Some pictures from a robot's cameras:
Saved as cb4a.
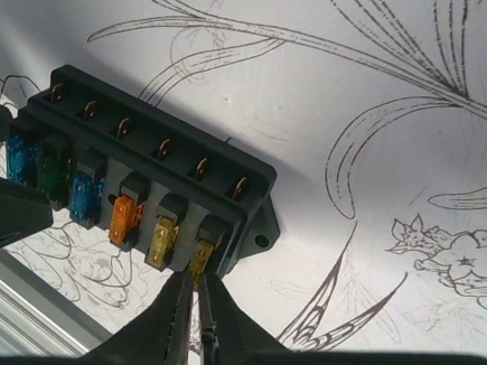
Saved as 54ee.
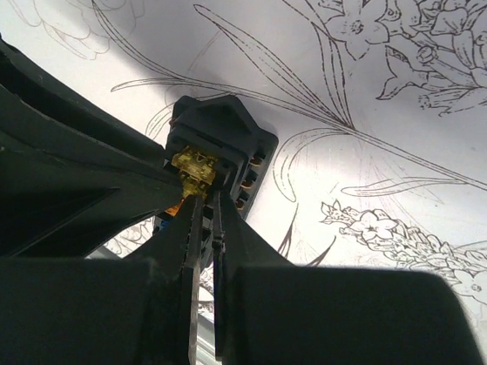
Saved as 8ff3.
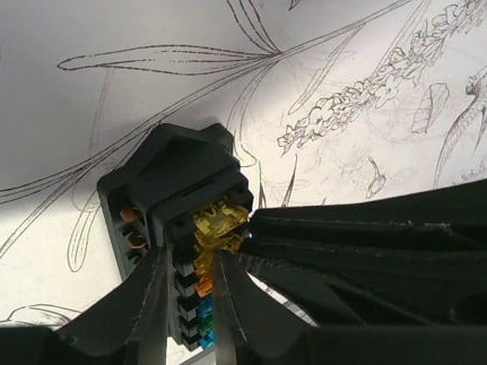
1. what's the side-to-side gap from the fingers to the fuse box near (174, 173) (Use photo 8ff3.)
0.1 centimetres left
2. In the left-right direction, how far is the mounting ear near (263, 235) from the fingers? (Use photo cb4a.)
2.9 centimetres right
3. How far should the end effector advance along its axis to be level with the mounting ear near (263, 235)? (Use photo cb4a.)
2.2 centimetres
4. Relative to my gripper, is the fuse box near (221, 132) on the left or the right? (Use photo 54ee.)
Right
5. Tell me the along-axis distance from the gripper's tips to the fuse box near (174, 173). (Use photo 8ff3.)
2.0 centimetres
